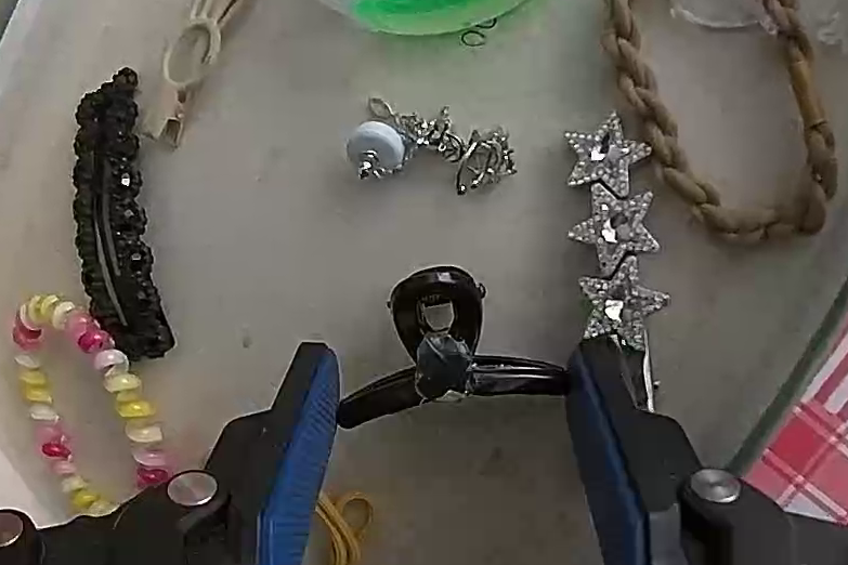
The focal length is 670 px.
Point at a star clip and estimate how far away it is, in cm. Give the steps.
Pixel: (602, 152)
Edge pixels: (568, 144), (640, 161)
Size in the image = √((640 - 568)² + (161 - 144)²) = 74 px
Physical size ≈ 1.4 cm
Depth = focal length · physical size / size in the image = 670 · 1.4 / 74 = 12.7 cm
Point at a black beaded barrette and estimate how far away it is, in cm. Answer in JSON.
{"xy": [115, 254], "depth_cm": 15.6}
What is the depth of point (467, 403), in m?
0.13
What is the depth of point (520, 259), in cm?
12.9
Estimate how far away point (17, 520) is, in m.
0.06
